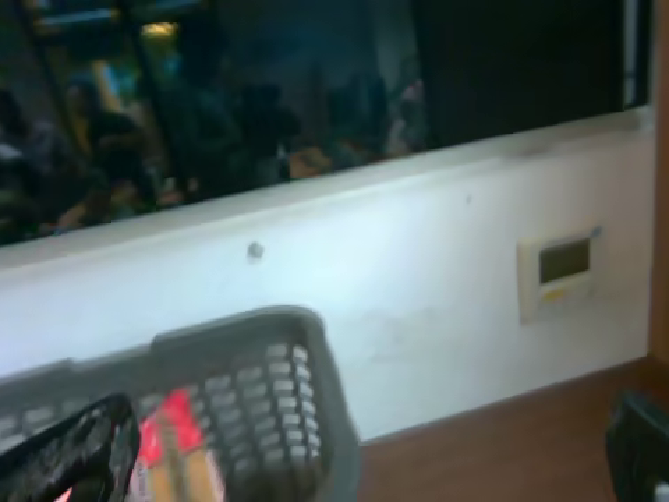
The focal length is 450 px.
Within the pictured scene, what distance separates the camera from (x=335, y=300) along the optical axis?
0.594m

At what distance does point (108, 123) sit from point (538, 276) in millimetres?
586

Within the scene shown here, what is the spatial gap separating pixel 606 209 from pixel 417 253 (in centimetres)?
28.2

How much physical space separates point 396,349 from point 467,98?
355 mm

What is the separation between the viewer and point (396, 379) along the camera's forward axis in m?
0.649

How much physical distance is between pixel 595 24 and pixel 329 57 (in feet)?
1.181

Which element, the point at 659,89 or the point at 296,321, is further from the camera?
the point at 659,89

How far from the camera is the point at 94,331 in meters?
0.566

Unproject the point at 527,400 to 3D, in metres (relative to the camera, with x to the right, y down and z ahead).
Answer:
(0.300, 0.233, 0.675)

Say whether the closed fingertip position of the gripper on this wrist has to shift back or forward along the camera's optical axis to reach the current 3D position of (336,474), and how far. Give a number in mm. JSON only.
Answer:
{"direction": "forward", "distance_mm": 192}

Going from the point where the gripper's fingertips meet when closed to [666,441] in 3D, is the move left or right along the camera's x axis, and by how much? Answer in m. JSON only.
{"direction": "right", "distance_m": 0.042}

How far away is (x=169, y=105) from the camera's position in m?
0.544

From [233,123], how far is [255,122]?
0.087 ft

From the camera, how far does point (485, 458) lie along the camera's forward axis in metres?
0.597

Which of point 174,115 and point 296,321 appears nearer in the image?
point 296,321

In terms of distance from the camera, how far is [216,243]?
55.1 cm

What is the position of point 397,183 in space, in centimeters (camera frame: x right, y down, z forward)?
(7.9, -8.4, 55.6)

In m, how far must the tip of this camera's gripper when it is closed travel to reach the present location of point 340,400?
0.266

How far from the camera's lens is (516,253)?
1.988ft

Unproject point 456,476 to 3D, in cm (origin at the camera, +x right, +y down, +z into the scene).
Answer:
(16.1, 29.7, 58.2)

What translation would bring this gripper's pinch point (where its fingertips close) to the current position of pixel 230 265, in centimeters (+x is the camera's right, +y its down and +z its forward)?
(-13.2, -1.7, 46.6)

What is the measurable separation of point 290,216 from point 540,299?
0.377 m

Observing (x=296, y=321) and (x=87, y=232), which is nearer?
(x=296, y=321)

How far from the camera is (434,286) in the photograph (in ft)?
1.987

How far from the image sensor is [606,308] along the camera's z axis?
66.1cm
